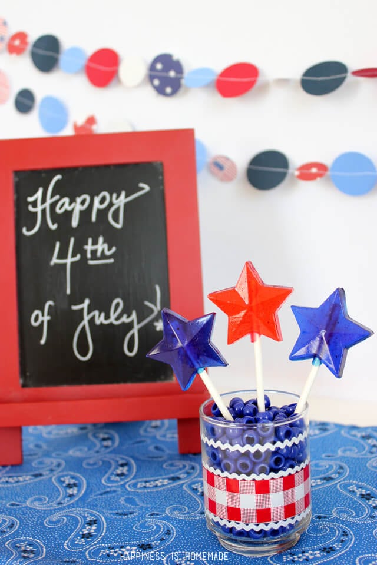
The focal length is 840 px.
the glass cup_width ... 0.065 m
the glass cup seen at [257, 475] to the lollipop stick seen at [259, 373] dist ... 0.064 m
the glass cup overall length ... 0.101 m
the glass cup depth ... 0.510 m
